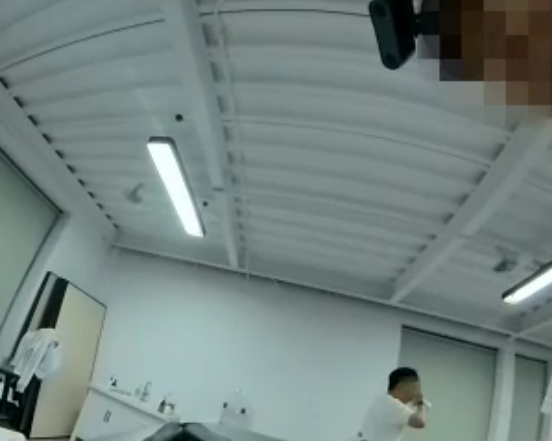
Tell me the distance between the camera and pixel (84, 67).
A. 1.01 m B. 0.56 m C. 1.83 m
C
what's the real distance pixel (82, 362) to pixel (84, 67)
A. 3.45 m B. 1.26 m C. 2.08 m D. 0.76 m
A
Quick check: how far is pixel (250, 347) from pixel (106, 364)?
A. 1.33 m B. 0.56 m C. 2.05 m D. 0.86 m
C
So how far away from us is pixel (106, 364) in this picture?
A. 0.68 m B. 0.33 m C. 1.42 m D. 2.96 m
D
